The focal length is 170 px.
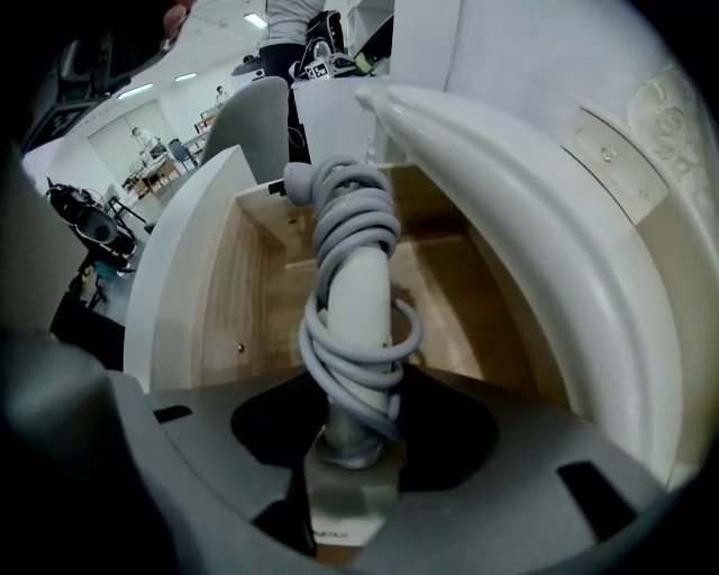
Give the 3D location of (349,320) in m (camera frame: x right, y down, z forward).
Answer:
(-0.007, 0.017, 0.078)

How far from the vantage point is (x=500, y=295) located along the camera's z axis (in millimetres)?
160

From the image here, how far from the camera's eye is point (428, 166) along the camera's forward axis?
74mm

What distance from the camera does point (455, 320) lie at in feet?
0.492

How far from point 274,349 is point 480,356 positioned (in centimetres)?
19.0

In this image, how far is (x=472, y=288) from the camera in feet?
0.541

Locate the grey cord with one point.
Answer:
(349, 229)

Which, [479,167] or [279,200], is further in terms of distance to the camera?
[279,200]

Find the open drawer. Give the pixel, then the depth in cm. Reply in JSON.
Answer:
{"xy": [224, 303], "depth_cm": 9.3}

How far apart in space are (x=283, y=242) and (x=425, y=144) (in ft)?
0.532

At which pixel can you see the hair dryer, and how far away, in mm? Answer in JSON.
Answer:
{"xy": [356, 303], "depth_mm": 79}

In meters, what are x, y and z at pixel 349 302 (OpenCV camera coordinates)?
(-0.007, 0.009, 0.079)

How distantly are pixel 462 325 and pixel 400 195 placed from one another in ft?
0.463

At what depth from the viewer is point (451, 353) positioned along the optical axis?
137 mm

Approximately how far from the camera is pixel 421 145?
70 millimetres

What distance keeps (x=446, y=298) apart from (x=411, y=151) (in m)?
0.133

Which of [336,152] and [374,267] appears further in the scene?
[336,152]

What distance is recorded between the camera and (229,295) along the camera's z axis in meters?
0.101

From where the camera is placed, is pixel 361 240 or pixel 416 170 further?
pixel 416 170

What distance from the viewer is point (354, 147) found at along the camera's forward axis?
65.7 centimetres
